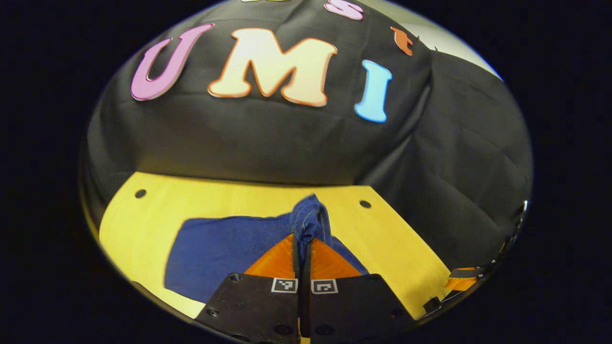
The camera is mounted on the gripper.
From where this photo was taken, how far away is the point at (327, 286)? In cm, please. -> 5.9 cm.
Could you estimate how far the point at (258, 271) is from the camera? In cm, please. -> 7.4 cm.
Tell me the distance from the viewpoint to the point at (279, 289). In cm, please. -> 5.5 cm.
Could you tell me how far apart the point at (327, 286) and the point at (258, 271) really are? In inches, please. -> 1.7 in.
